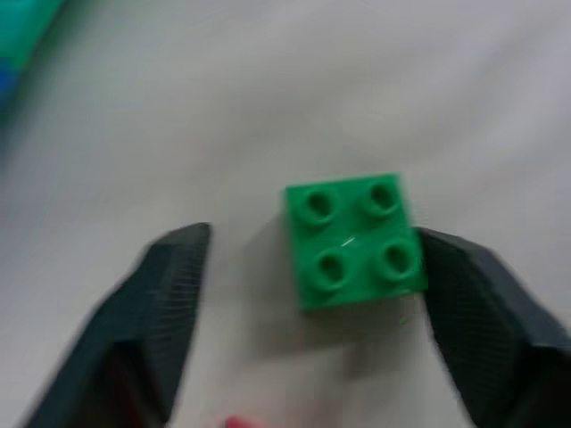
### Work out how far the spot at pixel (475, 246) is from the camera's viewpoint. (in metres) A rough figure will do.
0.09 meters

### Estimate the camera's range to the spot at pixel (481, 274). (in metres) A rough figure will do.
0.07 meters

### distance from the spot at pixel (435, 237) to the spot at pixel (475, 246) in metres? A rough figure will do.
0.01 meters

### Does the spot at pixel (369, 194) appear closer to the camera than the spot at pixel (173, 299) in this picture? Return a boolean.
False

### Report the point-to-point distance between the spot at pixel (253, 265) and the spot at pixel (330, 379). (in metres) A rough figure will do.
0.04 meters

### I want to know how far the spot at pixel (435, 237) is from the camera. (in metres) A rough figure will do.
0.10 meters

### Distance between the spot at pixel (173, 299) and the spot at pixel (369, 194) please
(in metres) A rough figure will do.
0.06 meters

### Let me know the depth of the spot at pixel (330, 379). (in metres) A rough figure will do.
0.10 meters

